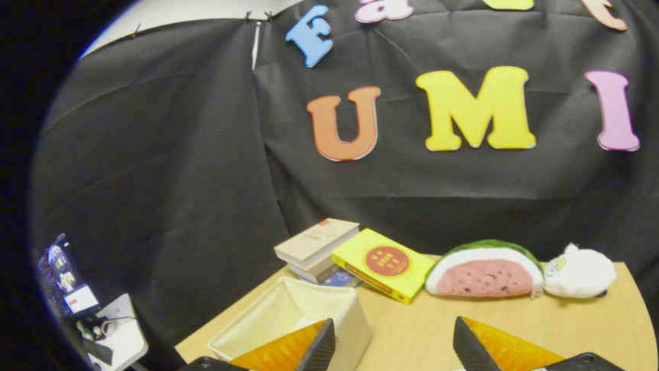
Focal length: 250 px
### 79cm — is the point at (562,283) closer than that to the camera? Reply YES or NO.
YES

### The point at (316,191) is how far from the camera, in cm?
113.6cm

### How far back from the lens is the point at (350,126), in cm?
96.2cm

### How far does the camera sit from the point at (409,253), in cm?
67.4cm

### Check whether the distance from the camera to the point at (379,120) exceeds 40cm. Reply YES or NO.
YES

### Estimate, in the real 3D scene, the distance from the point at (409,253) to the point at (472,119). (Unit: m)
0.531m

